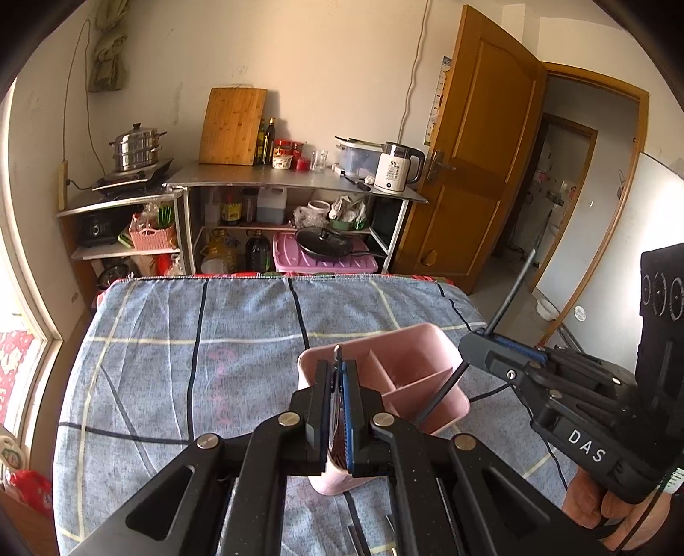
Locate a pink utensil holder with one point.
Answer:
[417,381]

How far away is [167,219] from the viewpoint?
95.0cm

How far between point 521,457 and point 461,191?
1430 mm

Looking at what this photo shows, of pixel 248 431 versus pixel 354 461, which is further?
pixel 248 431

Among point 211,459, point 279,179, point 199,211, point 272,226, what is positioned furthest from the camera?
point 272,226

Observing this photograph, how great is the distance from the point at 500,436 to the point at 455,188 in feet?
4.506

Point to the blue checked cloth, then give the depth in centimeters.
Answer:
[193, 342], 34.2 centimeters

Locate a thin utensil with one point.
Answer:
(338, 352)

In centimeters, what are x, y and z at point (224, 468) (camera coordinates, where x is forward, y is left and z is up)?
(6.2, 3.5, -5.1)

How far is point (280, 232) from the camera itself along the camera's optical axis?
1.435 metres

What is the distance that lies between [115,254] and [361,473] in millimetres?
1372

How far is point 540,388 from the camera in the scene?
0.089 m

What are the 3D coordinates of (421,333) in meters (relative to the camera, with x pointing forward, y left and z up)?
(0.258, -0.084, -0.035)

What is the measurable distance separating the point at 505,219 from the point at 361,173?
1.101 m

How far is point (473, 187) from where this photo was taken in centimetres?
131.6

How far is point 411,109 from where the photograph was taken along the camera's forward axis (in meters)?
1.262

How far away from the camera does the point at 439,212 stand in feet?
4.538

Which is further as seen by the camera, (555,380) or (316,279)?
(316,279)

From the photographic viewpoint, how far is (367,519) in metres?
0.204

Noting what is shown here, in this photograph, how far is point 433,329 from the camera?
0.841 ft
